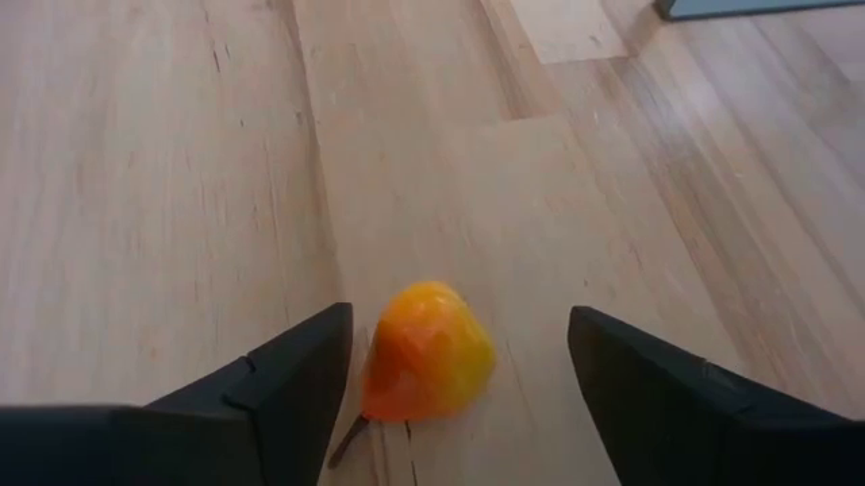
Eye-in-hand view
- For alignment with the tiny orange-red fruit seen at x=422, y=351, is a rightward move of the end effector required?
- nope
